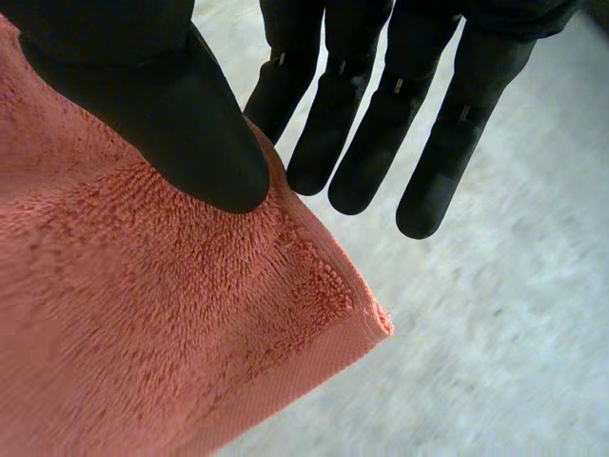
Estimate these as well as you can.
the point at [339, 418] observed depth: 475 millimeters
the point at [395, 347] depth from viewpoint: 522 millimeters
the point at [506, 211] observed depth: 636 millimeters
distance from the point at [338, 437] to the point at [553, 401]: 339 millimeters
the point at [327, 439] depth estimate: 464 millimeters
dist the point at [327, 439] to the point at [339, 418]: 28 millimeters
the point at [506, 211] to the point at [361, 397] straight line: 397 millimeters
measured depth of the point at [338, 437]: 467 millimeters
